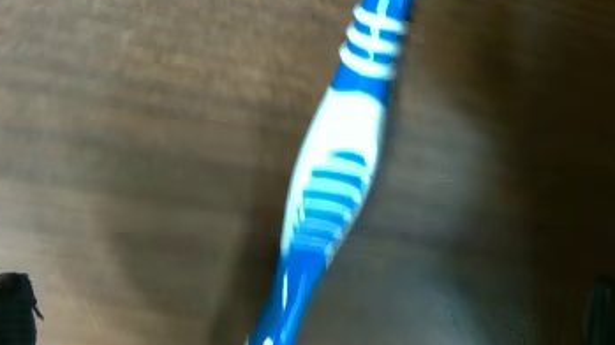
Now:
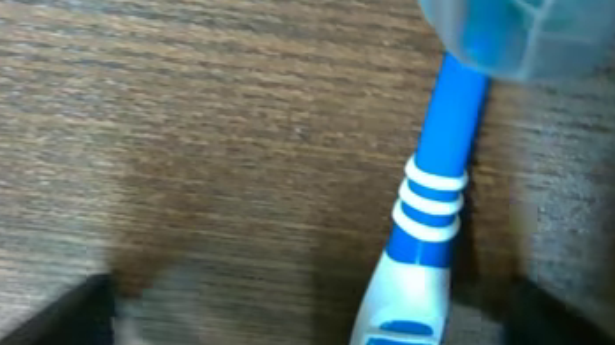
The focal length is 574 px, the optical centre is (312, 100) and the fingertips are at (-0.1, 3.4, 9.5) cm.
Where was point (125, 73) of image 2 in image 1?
out of view
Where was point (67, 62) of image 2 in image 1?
out of view
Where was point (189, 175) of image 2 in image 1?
[159, 15]
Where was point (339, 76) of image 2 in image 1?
out of view
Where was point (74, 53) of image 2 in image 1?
out of view
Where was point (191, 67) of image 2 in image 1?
out of view
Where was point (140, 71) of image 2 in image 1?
out of view
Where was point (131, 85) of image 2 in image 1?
out of view
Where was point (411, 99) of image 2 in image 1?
out of view
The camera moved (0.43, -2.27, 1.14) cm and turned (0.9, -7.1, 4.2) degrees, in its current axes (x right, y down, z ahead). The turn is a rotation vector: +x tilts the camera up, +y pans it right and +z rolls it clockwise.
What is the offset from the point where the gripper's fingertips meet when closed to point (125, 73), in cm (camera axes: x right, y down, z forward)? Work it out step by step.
Match in image 1: out of view, so can't triangulate
Depth ~ 7.9 cm
Right of the camera = (x - centre x) * depth / focal length = (125 - 312) * 7.9 / 574 = -2.6 cm
Down from the camera = (y - centre y) * depth / focal length = (73 - 100) * 7.9 / 574 = -0.4 cm
From the fingertips = (right, down, depth) - fingertips = (-2.6, -0.4, 7.9) - (-0.1, 3.4, 9.5) = (-2.5, -3.8, -1.6) cm
Between the fingers? no
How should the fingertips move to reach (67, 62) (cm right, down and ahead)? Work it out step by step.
Match in image 1: out of view, so can't triangulate
Depth ~ 7.8 cm
Right of the camera = (x - centre x) * depth / focal length = (67 - 312) * 7.8 / 574 = -3.3 cm
Down from the camera = (y - centre y) * depth / focal length = (62 - 100) * 7.8 / 574 = -0.5 cm
From the fingertips = (right, down, depth) - fingertips = (-3.3, -0.5, 7.8) - (-0.1, 3.4, 9.5) = (-3.2, -3.9, -1.7) cm
Between the fingers? no
